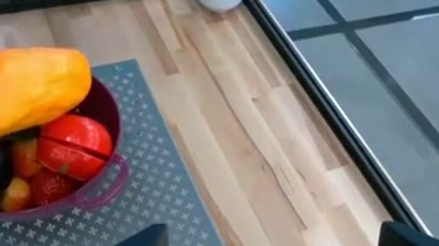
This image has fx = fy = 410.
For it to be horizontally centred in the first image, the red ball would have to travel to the right.
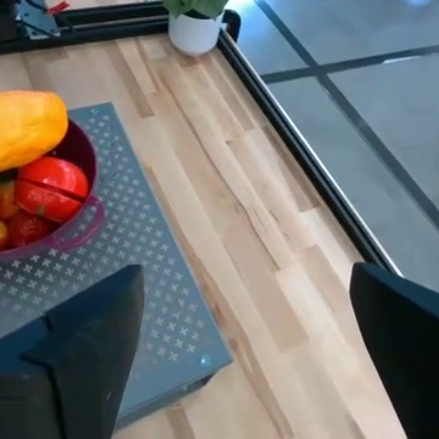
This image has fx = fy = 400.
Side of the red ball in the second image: left.
